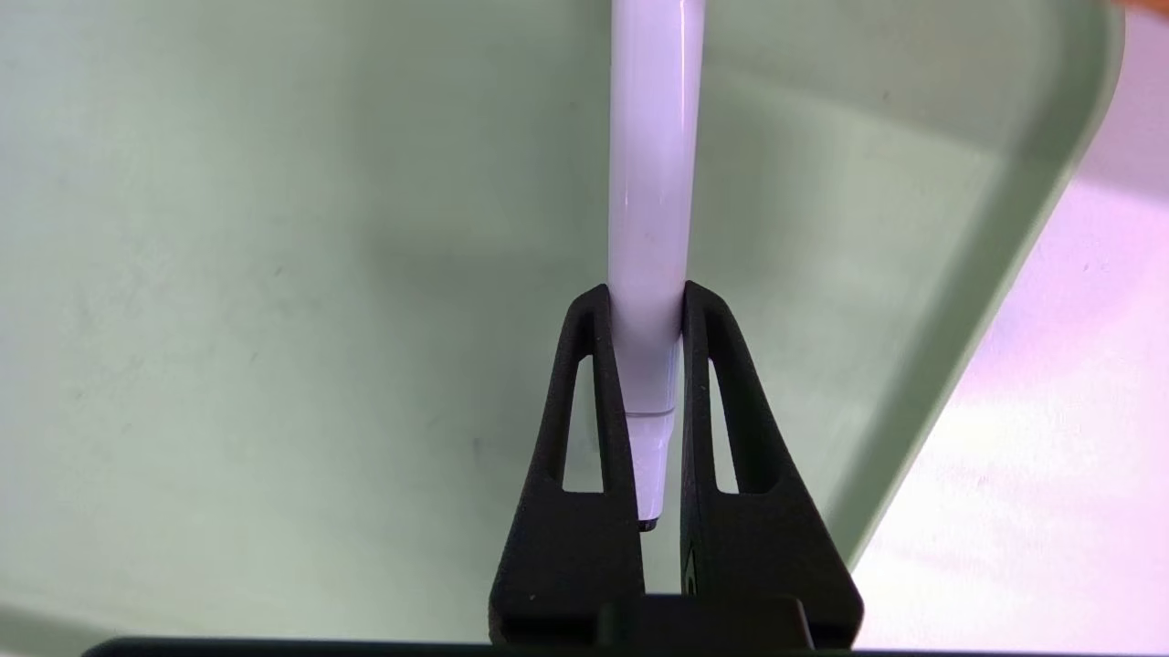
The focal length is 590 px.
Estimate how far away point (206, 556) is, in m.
0.186
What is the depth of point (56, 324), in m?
0.160
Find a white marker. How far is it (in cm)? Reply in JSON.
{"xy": [655, 65], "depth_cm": 11.9}
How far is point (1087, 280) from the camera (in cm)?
14.5
